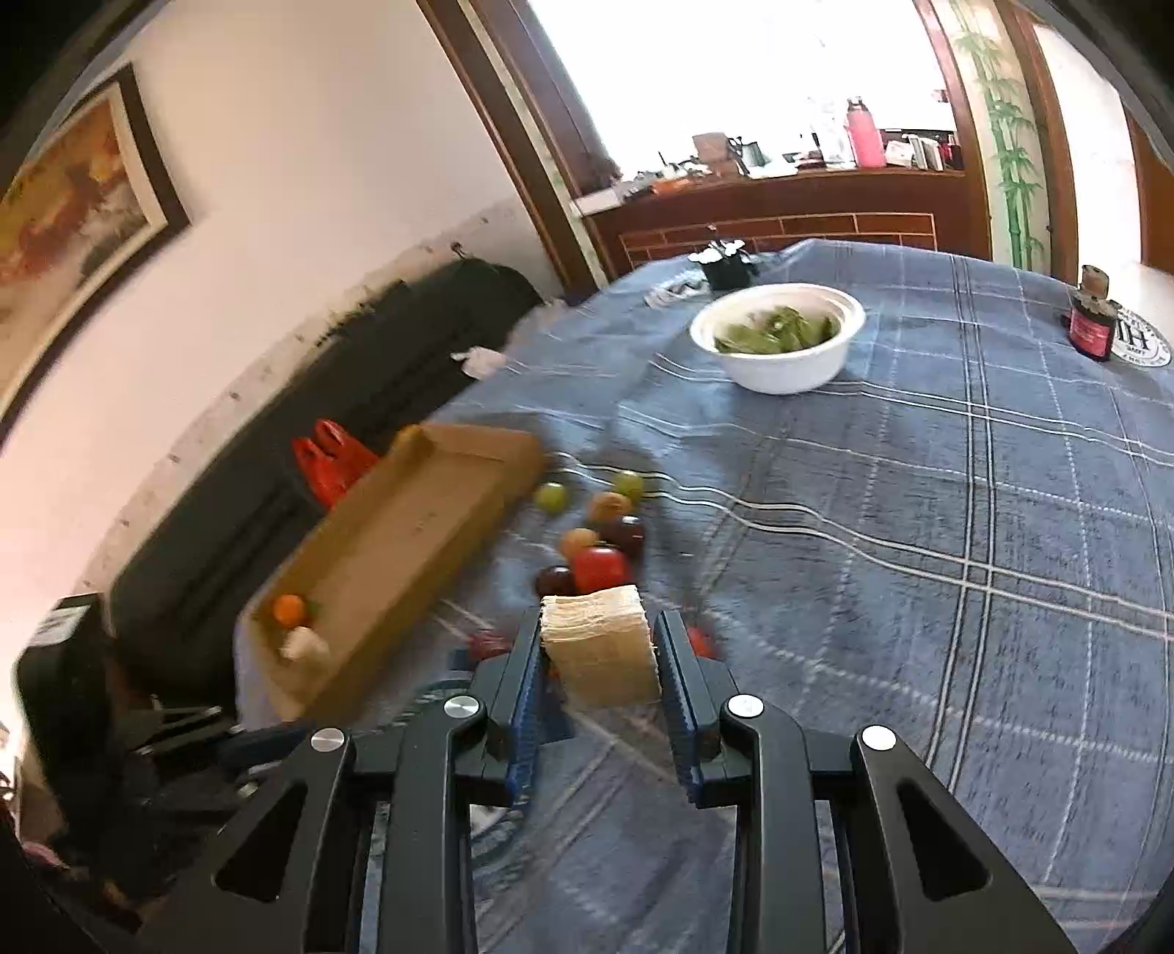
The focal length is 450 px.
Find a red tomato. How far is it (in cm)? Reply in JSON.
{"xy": [601, 568], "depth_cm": 25.7}
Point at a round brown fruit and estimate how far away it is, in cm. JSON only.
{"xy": [625, 531], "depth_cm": 27.9}
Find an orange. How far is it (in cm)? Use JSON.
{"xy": [291, 610], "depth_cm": 35.2}
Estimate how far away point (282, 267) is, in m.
1.086
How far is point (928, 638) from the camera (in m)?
0.171
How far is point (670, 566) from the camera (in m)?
0.265
